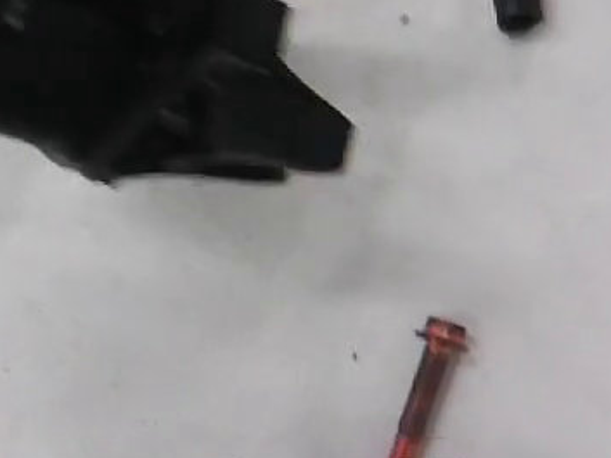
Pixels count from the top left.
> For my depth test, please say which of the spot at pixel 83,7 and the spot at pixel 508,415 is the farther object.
The spot at pixel 508,415.
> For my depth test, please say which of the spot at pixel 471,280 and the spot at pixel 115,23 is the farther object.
The spot at pixel 471,280.
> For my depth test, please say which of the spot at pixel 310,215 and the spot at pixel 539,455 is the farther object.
The spot at pixel 310,215.
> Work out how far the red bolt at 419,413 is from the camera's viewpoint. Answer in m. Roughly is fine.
Approx. 0.30 metres.
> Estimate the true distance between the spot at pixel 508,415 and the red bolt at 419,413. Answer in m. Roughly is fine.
Approx. 0.03 metres.
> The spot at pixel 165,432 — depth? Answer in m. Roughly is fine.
Approx. 0.33 metres.
